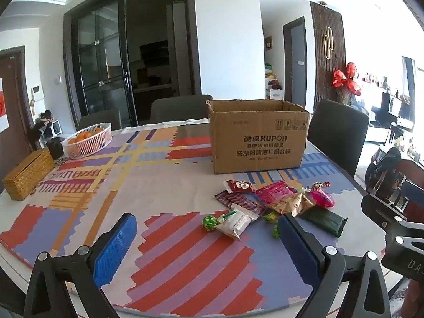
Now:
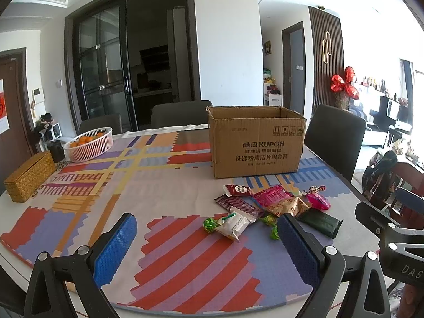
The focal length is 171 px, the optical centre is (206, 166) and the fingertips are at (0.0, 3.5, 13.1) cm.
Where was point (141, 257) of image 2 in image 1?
[138, 256]
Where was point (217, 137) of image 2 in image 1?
[218, 131]
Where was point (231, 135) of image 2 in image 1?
[232, 129]
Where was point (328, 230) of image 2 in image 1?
[332, 228]
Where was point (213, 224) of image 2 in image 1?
[213, 222]
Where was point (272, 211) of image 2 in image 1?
[275, 208]
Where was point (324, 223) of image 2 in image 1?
[328, 221]
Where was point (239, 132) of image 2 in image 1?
[240, 125]
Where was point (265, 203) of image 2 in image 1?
[267, 199]
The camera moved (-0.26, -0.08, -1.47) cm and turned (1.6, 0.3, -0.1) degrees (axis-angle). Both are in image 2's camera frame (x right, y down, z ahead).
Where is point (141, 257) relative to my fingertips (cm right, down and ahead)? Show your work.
Same point in image 1: (138, 256)
Lens distortion: too large to triangulate
Estimated depth: about 23.8 cm
Right of the camera: about -10.9 cm
Down from the camera: about 15.0 cm
Offset = (right, down, depth) - fingertips = (-10.9, 15.0, 23.8) - (0.0, 3.5, 13.1) = (-10.9, 11.5, 10.7) cm
Would the fingertips close on that exact spot? no
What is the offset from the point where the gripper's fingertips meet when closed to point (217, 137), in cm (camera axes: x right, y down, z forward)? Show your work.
Same point in image 1: (218, 131)
Lens distortion: small
Without the rotation = (218, 131) rotated by (-1.6, -0.3, 0.1) degrees = (217, 136)
Shift in y = 136 - 137 = -1 px, too small to triangulate
Estimated depth: about 36.5 cm
Right of the camera = (x - centre x) * depth / focal length = (217 - 206) * 36.5 / 171 = 2.3 cm
Down from the camera = (y - centre y) * depth / focal length = (137 - 166) * 36.5 / 171 = -6.2 cm
Offset = (right, down, depth) - fingertips = (2.3, -6.2, 36.5) - (0.0, 3.5, 13.1) = (2.3, -9.7, 23.4) cm
Would the fingertips close on that exact spot? no
